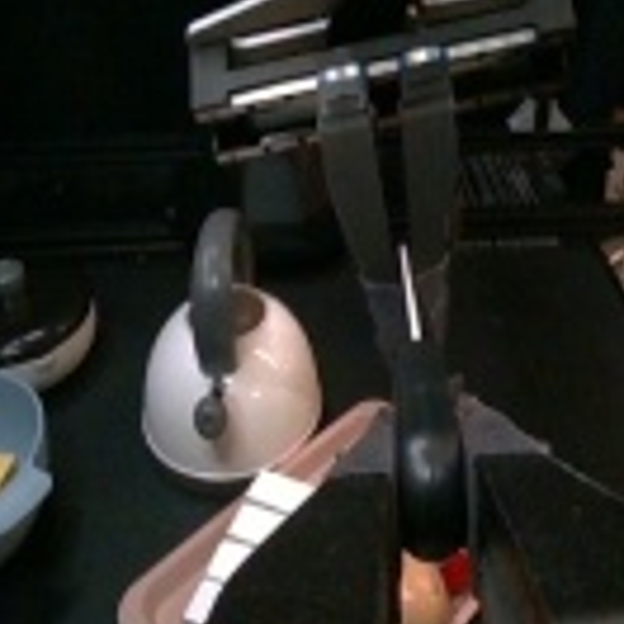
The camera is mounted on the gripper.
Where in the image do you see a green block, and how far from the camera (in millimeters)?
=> can't see any green block
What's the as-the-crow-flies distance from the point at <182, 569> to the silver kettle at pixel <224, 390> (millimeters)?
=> 82 millimeters
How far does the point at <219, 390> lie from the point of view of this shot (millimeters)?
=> 455 millimeters
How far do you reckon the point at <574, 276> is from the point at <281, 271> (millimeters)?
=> 264 millimeters
